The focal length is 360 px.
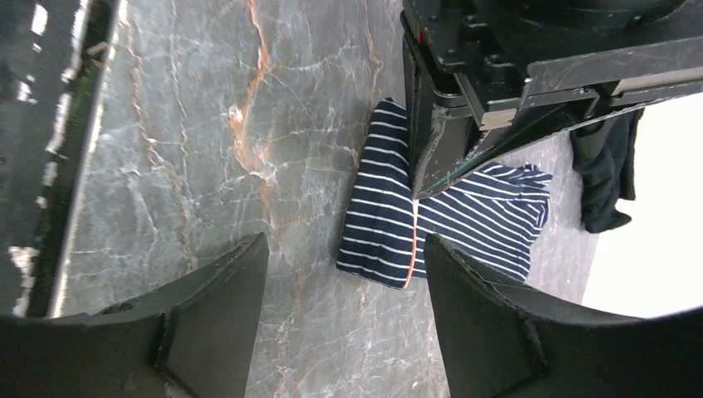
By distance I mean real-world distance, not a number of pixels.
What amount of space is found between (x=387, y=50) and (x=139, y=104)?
0.398 ft

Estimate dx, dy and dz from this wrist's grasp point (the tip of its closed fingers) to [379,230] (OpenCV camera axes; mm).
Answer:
(16, -1, 29)

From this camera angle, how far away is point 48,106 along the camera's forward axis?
0.100 metres

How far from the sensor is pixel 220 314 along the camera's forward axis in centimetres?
9.4

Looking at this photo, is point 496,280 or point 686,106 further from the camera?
point 686,106

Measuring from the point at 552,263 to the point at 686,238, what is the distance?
276 mm

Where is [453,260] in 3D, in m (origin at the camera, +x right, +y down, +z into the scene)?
(0.032, 0.019, 0.110)

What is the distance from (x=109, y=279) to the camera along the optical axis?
0.118m

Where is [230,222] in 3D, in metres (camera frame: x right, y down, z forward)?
(-0.048, 0.009, 0.144)

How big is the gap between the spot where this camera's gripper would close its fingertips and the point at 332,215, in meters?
0.033

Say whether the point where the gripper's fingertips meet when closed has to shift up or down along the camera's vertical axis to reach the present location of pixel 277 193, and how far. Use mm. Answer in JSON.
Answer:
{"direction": "up", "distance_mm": 20}

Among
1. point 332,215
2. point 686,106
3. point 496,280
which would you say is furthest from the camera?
point 686,106

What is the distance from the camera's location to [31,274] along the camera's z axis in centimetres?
10.5

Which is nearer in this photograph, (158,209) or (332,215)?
(158,209)

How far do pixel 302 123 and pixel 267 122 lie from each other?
1.7cm

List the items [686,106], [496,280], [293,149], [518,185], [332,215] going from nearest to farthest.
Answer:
[496,280], [293,149], [332,215], [518,185], [686,106]

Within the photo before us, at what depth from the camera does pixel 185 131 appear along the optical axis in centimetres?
12.6

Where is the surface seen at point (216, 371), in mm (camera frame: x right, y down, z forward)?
(-34, 44, 92)

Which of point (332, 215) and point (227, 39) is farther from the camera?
point (332, 215)

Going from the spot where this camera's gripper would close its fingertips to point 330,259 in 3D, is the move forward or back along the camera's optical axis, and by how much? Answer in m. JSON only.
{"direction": "forward", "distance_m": 0.036}

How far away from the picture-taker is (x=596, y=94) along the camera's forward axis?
11.6cm

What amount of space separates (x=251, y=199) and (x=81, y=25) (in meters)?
0.077

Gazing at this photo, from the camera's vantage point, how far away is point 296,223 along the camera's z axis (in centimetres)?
16.7

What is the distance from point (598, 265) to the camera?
0.607 metres

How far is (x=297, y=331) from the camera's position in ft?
0.587

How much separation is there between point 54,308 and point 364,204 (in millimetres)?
125

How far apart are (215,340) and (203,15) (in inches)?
4.17
